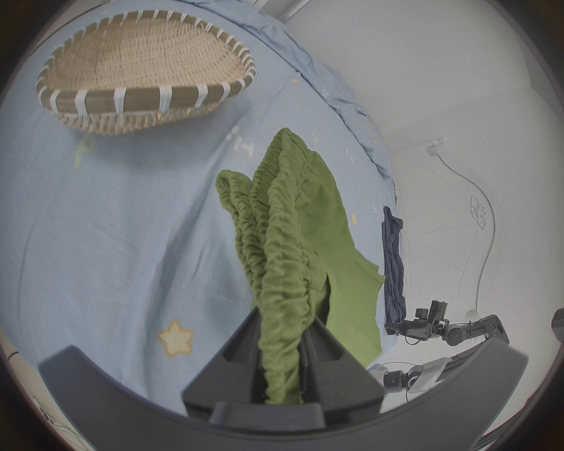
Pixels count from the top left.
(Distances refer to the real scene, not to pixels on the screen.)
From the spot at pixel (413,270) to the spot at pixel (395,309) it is 37.5 cm.
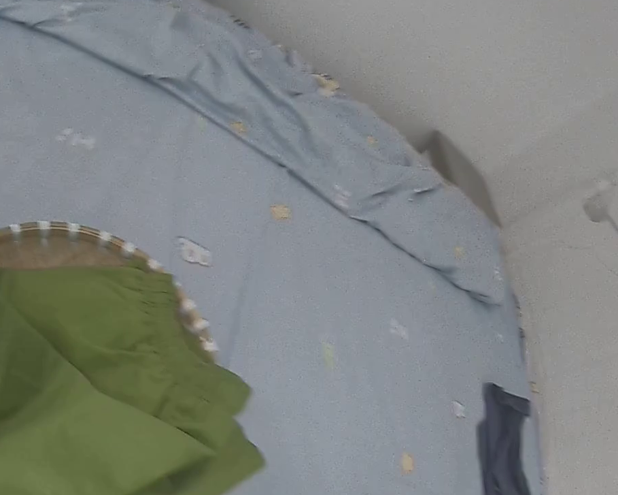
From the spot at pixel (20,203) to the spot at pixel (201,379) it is 29.4 cm.
